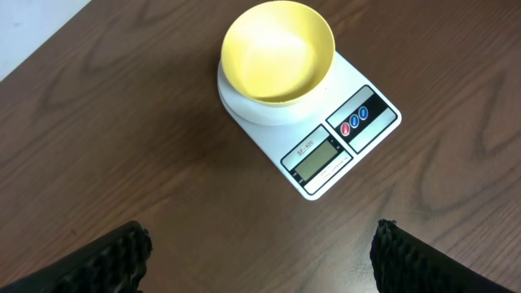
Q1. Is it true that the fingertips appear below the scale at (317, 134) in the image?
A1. Yes.

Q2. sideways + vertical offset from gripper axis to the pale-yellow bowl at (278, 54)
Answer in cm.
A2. You'd move 2 cm right and 3 cm up.

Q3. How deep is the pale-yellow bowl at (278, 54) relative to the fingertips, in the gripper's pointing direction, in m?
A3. Still 0.26 m.

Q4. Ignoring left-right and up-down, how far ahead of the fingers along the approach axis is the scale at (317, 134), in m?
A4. Looks like 0.22 m.

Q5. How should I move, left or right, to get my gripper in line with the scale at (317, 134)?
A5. For the scale at (317, 134), it's right.

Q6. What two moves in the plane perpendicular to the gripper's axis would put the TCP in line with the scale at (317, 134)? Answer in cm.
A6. You'd move 7 cm right and 5 cm down.

